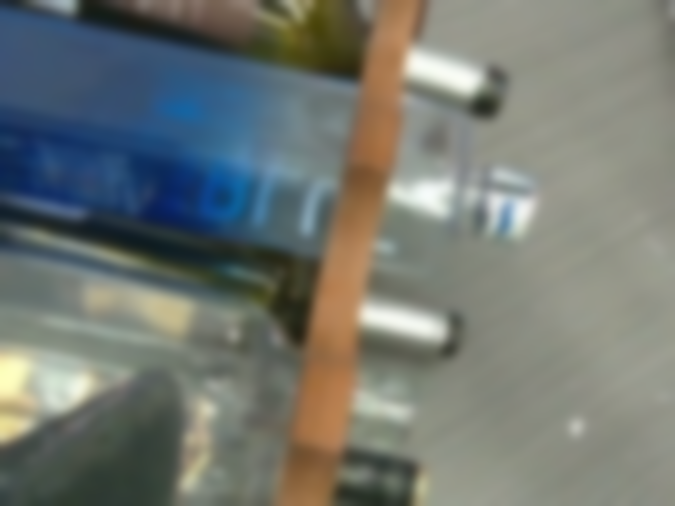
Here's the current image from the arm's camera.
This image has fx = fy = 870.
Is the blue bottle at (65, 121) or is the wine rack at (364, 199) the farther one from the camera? Probably the blue bottle.
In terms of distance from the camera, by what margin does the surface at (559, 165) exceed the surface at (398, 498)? 16.6 cm more distance.
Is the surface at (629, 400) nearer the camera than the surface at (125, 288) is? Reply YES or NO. NO.
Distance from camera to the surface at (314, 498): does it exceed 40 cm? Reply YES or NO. NO.
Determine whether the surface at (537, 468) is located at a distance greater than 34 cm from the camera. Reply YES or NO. YES.
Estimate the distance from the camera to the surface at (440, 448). Approximately 50.6 cm.
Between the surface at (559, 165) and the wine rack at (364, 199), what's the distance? Around 36.7 cm.
